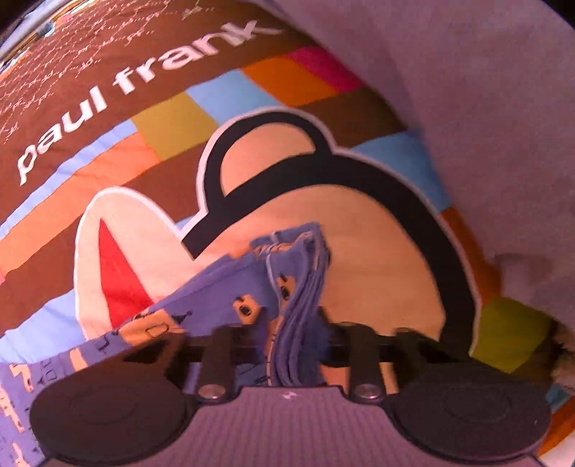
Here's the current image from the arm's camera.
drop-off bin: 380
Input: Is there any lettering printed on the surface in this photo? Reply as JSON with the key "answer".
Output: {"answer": "yes"}
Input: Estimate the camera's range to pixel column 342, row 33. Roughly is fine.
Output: 7 inches
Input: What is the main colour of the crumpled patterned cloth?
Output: The cloth is mainly a dark purplish blue.
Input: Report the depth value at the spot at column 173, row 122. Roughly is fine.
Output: 9 inches
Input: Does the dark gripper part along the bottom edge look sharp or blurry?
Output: The dark gripper part along the bottom looks blurry.
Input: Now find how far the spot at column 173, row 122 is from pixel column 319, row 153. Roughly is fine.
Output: 6 inches
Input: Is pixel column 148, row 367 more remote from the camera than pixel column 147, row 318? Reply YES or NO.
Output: NO
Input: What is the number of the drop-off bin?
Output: Bin 380
